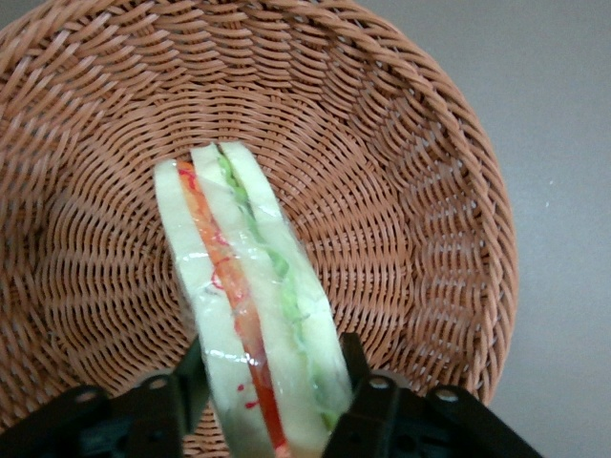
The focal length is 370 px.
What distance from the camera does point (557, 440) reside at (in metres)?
0.246

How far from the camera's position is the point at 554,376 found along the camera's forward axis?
24.3 cm

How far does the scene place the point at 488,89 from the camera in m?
0.231

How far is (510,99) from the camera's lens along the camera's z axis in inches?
9.14

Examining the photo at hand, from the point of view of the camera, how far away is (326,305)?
0.469 feet

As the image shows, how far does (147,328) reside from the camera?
0.710ft

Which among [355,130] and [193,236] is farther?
[355,130]

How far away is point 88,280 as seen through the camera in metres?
0.211

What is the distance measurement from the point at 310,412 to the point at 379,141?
0.144 meters

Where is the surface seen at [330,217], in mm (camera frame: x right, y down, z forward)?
(13, -10, 216)

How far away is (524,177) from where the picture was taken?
235 mm

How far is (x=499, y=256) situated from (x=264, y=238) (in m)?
0.111

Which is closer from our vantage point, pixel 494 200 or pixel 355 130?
pixel 494 200

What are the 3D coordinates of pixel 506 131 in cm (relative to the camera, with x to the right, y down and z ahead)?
(12.6, -6.5, 23.3)

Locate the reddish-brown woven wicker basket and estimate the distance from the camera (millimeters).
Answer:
(420, 182), 200 millimeters

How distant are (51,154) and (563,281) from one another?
1.050 feet

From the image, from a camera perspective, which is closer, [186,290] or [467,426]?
[467,426]

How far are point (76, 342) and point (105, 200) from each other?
8.4 centimetres
